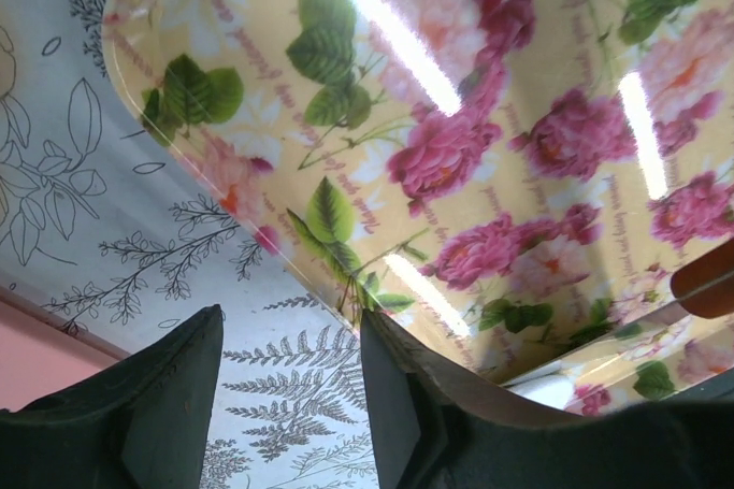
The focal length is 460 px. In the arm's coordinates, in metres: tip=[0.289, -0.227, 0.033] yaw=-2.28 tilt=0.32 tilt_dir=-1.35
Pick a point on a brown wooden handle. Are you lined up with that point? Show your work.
Brown wooden handle: pixel (713, 284)
Going straight down, the gripper lands at: (281, 280)
Offset right in the image ≈ 0.096 m
Offset up in the image ≈ 0.034 m
Image right, in the arm's axes = (cos(yaw), sin(yaw)) = (cos(-2.28), sin(-2.28)) = (-0.651, -0.759)
Image up, in the arm's axes = (-sin(yaw), cos(yaw)) = (0.759, -0.651)
Move = offset right × image right + offset up × image up = 0.096 × (-0.651, -0.759) + 0.034 × (0.759, -0.651) = (-0.037, -0.095) m
Target = tip + move = (0.289, -0.227) + (-0.037, -0.095) = (0.252, -0.322) m
Length of the move = √((-0.037)² + (-0.095)²) = 0.102 m
Lined up (within 0.02 m)? 0.102 ≥ 0.02, so no
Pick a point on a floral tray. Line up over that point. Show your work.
Floral tray: pixel (478, 155)
Going straight down, the gripper lands at: (281, 280)
Offset right in the image ≈ 0.062 m
Offset up in the image ≈ 0.046 m
Image right, in the arm's axes = (cos(yaw), sin(yaw)) = (cos(-2.28), sin(-2.28)) = (-0.651, -0.759)
Image up, in the arm's axes = (-sin(yaw), cos(yaw)) = (0.759, -0.651)
Move = offset right × image right + offset up × image up = 0.062 × (-0.651, -0.759) + 0.046 × (0.759, -0.651) = (-0.005, -0.077) m
Target = tip + move = (0.289, -0.227) + (-0.005, -0.077) = (0.284, -0.304) m
Length of the move = √((-0.005)² + (-0.077)²) = 0.077 m
Lined up already (within 0.02 m)? 0.077 ≥ 0.02, so no
